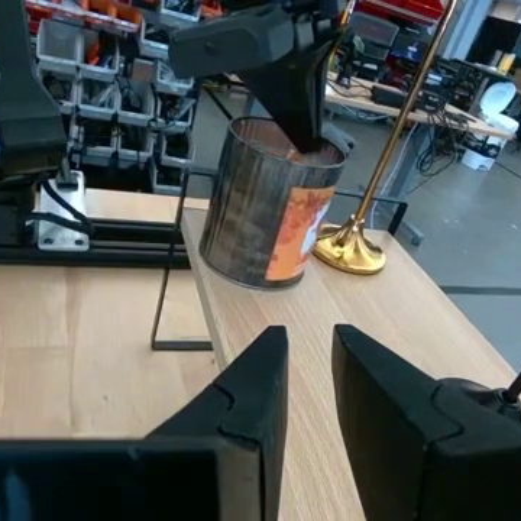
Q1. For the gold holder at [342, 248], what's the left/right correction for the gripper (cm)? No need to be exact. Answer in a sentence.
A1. To be in line with the gold holder at [342, 248], the fingertips should slide 5 centimetres to the right.

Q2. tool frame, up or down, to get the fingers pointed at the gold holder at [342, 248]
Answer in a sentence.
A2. In the gripper's own frame, pointing straight at the gold holder at [342, 248] requires the gripper to move down.

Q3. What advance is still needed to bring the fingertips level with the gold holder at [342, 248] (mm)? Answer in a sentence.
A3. The gold holder at [342, 248] lies ahead of the gripper tips, along the gripper axis, by 246 millimetres.

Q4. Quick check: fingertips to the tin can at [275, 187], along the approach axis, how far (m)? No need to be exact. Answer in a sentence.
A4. The forward offset of the tin can at [275, 187] from the gripper's fingertips along the approach axis is 0.17 metres.

